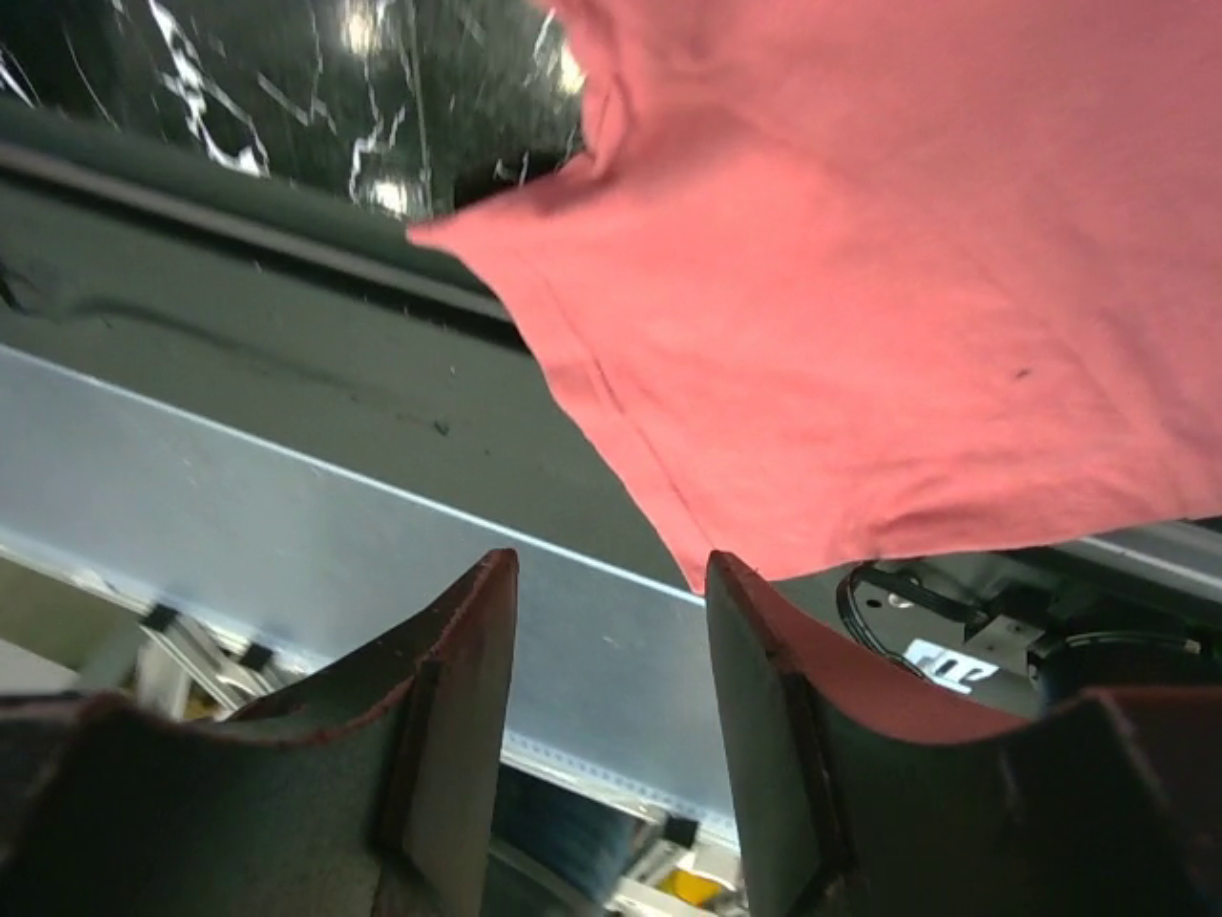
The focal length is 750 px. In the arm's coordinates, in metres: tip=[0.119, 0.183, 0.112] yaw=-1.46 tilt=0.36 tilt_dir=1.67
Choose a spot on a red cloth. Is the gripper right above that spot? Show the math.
Red cloth: at (867, 287)
Going straight down, the gripper lands at: (740, 276)
Offset right in the image ≈ 0.035 m
Offset up in the image ≈ 0.004 m
Image right, in the arm's axes = (cos(yaw), sin(yaw)) = (cos(-1.46), sin(-1.46)) = (0.111, -0.994)
Image up, in the arm's axes = (-sin(yaw), cos(yaw)) = (0.994, 0.111)
Move = offset right × image right + offset up × image up = 0.035 × (0.111, -0.994) + 0.004 × (0.994, 0.111) = (0.008, -0.034) m
New position = tip + move = (0.119, 0.183) + (0.008, -0.034) = (0.127, 0.149) m
Length of the move = √(0.008² + (-0.034)²) = 0.035 m
Lined up (within 0.02 m)? 0.035 ≥ 0.02, so no
